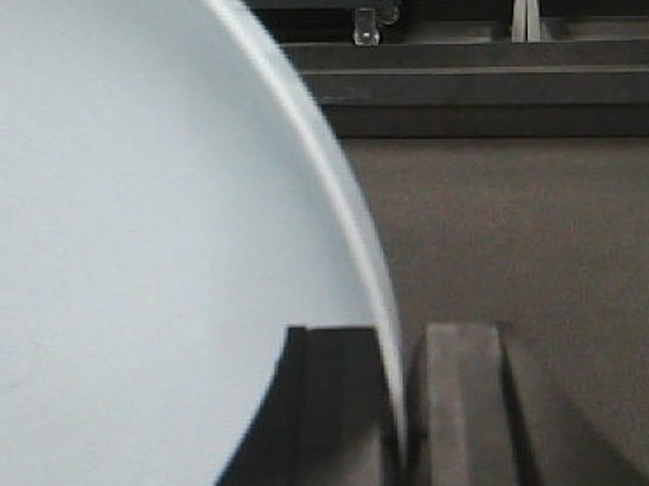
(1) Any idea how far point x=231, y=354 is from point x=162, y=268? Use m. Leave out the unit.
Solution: 0.018
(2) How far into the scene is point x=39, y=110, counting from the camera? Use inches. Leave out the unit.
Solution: 5.7
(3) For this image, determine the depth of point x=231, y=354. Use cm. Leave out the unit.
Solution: 14.5
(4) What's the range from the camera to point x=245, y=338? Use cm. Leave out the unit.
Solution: 14.3
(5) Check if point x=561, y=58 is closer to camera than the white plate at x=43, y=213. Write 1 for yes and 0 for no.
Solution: 0
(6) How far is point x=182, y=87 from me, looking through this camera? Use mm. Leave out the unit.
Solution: 133
